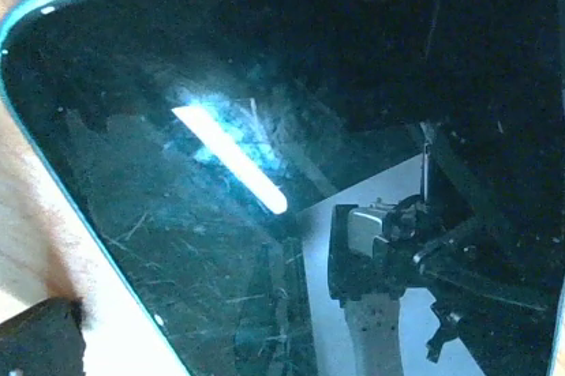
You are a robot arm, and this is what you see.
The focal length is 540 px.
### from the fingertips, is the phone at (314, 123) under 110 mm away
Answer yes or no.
yes

